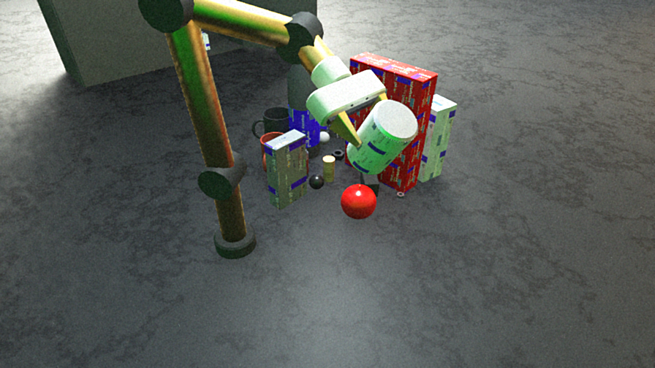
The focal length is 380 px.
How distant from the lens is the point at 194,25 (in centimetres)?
54.9

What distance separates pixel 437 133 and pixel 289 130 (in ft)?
1.410

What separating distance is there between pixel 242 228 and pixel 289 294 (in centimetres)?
16.7

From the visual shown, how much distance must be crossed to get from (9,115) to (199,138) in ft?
3.598

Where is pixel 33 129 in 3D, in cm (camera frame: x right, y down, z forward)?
(-94.4, -17.5, 122.2)

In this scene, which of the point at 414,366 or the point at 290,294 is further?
the point at 290,294

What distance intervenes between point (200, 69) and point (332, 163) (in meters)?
0.474

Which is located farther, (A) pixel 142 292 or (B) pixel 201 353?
(A) pixel 142 292

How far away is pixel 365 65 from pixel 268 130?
0.371 metres

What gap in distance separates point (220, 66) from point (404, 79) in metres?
1.112

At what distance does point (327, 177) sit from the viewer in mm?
1012

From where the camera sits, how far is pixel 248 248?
0.797 metres

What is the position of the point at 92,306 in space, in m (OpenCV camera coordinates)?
(-0.436, 0.227, 0.706)

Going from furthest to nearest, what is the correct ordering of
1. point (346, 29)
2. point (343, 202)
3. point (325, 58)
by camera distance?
point (346, 29)
point (343, 202)
point (325, 58)

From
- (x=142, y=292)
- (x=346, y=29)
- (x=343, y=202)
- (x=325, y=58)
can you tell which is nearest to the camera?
(x=325, y=58)

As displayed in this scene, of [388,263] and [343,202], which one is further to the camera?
[343,202]

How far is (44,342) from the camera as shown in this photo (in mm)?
647

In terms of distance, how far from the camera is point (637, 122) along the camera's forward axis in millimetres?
1324

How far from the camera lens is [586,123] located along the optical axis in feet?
4.311

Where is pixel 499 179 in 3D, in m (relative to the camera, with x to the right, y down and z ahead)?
(0.471, -0.011, 1.041)

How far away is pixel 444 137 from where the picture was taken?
38.22 inches

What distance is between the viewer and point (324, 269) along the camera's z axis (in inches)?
30.87

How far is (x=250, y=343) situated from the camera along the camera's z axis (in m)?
0.652
